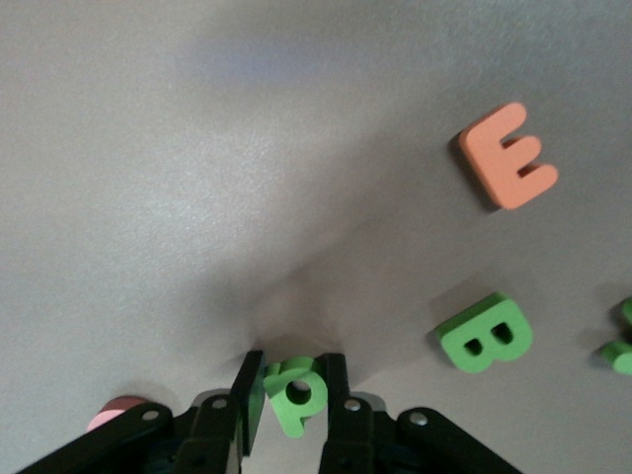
Operator: How wide is the small green letter @ (x=490, y=331) from the gripper's point of view? Answer in a sentence.
Robot: Side to side, the width of the small green letter @ (x=490, y=331) is about 3.1 centimeters.
